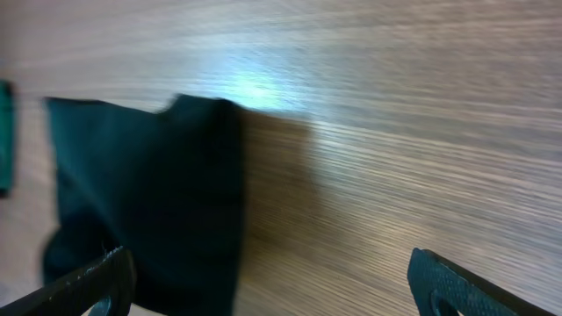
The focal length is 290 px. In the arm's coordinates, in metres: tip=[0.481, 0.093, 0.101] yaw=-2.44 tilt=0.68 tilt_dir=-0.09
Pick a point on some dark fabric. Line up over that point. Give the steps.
Dark fabric: pixel (151, 183)
Where the gripper would land: (360, 215)
Gap right in the image ≈ -0.112 m
Gap up in the image ≈ 0.021 m
Image right, in the arm's axes = (cos(yaw), sin(yaw)) = (cos(-2.44), sin(-2.44)) = (-0.764, -0.645)
Image up, in the arm's axes = (-sin(yaw), cos(yaw)) = (0.645, -0.764)
Move = gap right * image right + gap up * image up = -0.112 * (-0.764, -0.645) + 0.021 * (0.645, -0.764) = (0.099, 0.056) m
Target = tip + move = (0.481, 0.093) + (0.099, 0.056) = (0.580, 0.149) m
Length of the move = sqrt(0.099^2 + 0.056^2) = 0.114 m
Lined up before the move (within 0.02 m)? 0.114 >= 0.02, so no
